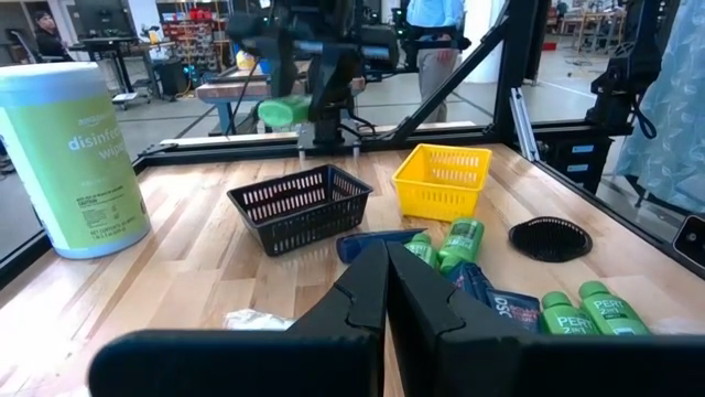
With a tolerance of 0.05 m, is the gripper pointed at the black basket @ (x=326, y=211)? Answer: no
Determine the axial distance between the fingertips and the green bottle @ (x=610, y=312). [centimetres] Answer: 13.9 cm
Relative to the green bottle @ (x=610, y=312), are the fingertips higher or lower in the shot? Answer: higher
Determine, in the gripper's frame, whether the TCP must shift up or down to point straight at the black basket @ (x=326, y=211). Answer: down
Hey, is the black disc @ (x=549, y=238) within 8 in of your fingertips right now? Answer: no
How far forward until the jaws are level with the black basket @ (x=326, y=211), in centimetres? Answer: 30.0 cm
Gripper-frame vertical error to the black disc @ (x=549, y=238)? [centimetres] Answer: down: 12.7 cm
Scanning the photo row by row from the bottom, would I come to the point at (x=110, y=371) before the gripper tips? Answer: yes
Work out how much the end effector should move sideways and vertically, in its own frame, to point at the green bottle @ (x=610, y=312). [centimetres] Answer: right: 19.4 cm, down: 12.4 cm
